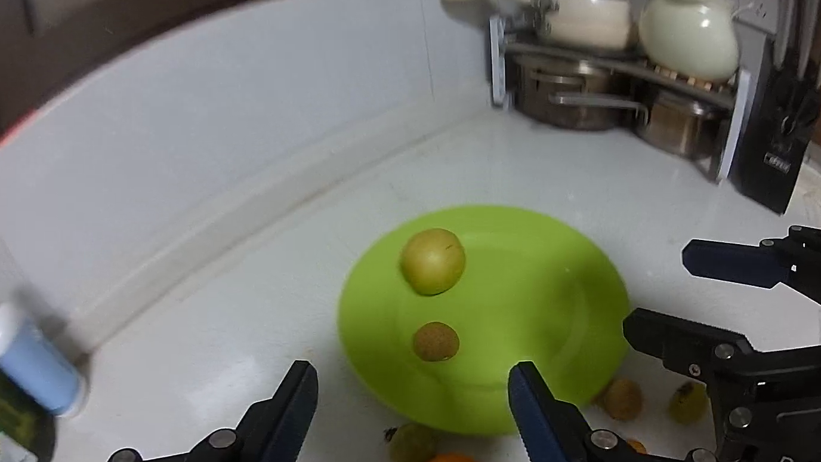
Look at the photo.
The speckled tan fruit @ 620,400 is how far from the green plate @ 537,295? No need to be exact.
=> 109 millimetres.
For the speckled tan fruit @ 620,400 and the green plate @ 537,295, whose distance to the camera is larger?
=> The green plate.
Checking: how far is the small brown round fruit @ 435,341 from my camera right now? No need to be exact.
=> 231 millimetres.
